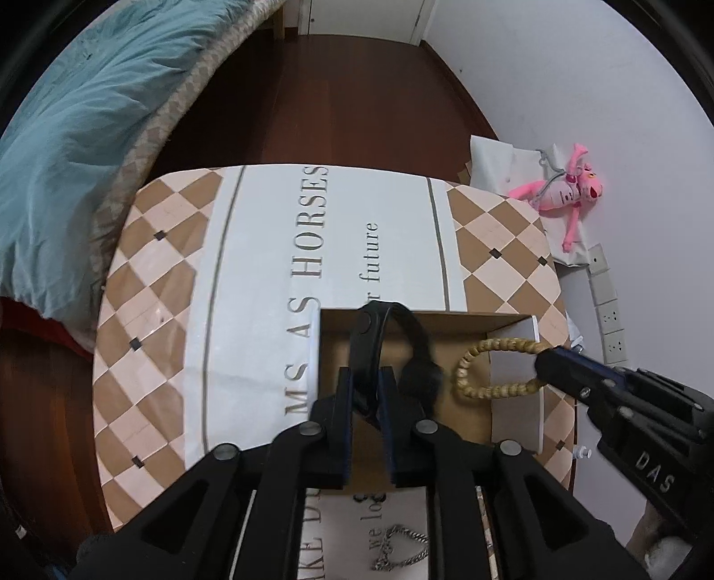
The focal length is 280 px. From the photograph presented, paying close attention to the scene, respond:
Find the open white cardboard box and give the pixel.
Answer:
[318,353]

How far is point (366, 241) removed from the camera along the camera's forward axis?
273 mm

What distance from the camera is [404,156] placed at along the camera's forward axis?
0.923m

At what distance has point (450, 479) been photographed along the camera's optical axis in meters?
0.056

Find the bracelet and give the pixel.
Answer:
[491, 370]

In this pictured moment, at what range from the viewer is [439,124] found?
3.414 feet

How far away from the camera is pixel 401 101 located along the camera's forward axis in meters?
1.058

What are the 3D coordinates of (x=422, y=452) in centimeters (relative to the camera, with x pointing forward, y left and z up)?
(7.2, -1.9, -4.5)

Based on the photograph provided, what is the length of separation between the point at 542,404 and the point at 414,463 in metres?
0.175

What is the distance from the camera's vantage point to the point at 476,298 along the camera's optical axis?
27.4 cm

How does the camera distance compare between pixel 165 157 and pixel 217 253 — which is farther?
pixel 165 157

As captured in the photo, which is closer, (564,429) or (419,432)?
(419,432)

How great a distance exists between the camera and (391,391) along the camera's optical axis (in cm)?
10.3

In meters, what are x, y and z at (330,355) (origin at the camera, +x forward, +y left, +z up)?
(0.231, 0.024, -0.045)

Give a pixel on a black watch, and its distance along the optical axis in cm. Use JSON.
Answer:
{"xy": [417, 373], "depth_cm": 14.7}

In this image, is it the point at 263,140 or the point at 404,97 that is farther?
the point at 404,97

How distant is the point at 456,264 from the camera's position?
0.282 meters

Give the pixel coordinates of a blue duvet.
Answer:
(67,134)

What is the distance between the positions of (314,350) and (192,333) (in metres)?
0.139

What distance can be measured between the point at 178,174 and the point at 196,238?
115 millimetres

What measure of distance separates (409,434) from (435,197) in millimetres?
294
